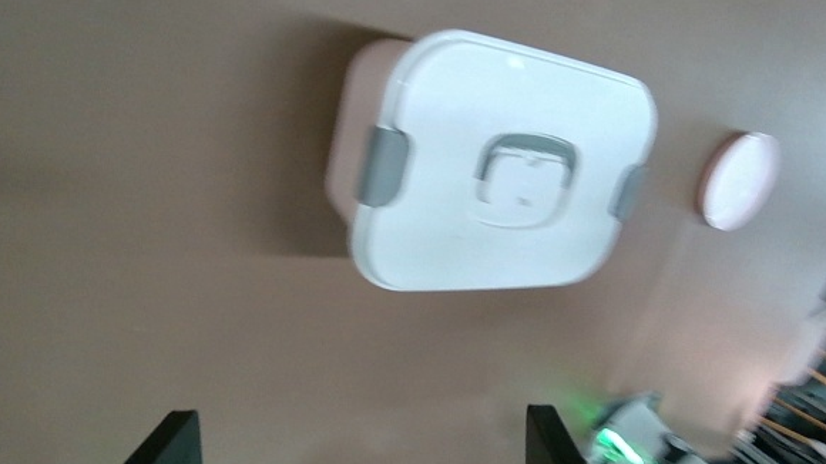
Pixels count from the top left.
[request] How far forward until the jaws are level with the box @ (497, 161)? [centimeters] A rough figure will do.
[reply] 36 centimeters
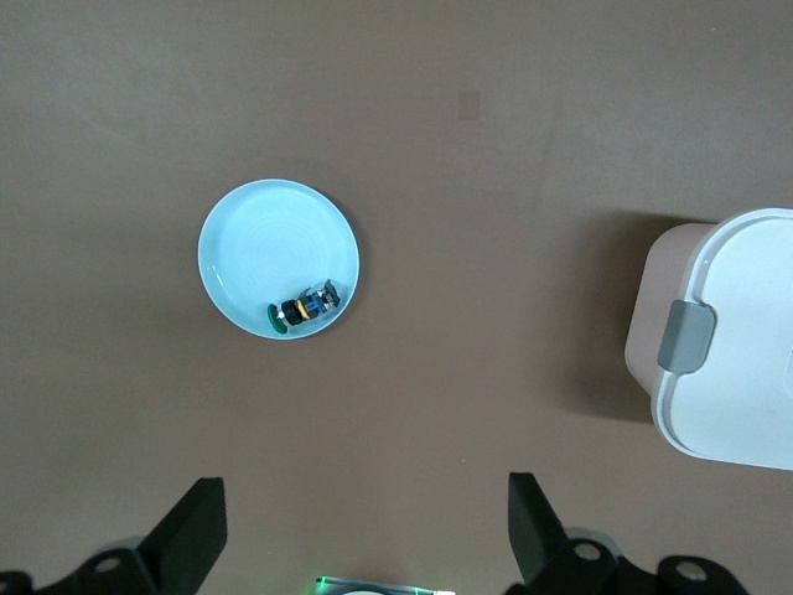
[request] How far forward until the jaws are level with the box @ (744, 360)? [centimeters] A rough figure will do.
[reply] 26 centimeters
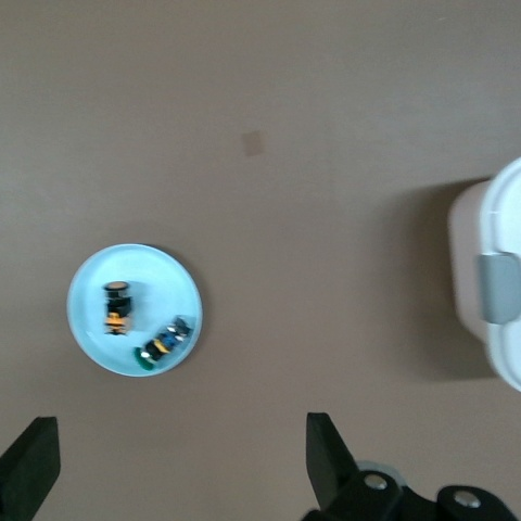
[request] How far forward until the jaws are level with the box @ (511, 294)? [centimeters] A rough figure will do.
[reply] 22 centimeters
